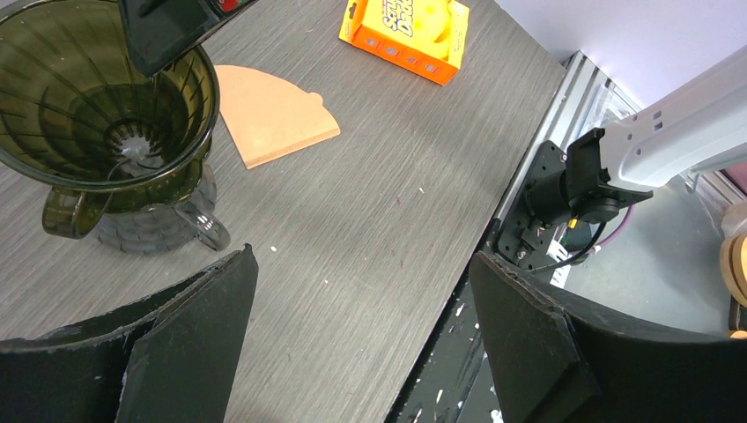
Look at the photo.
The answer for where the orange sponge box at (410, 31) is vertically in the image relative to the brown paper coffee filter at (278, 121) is up.
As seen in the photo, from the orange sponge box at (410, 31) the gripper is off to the left.
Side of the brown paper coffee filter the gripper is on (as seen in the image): right
